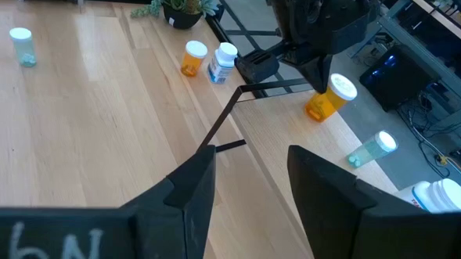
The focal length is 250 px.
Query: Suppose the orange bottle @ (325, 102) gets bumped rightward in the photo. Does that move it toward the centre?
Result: No
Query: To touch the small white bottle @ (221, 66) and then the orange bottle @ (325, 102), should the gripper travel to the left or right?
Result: Right
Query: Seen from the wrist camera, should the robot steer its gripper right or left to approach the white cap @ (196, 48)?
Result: Left
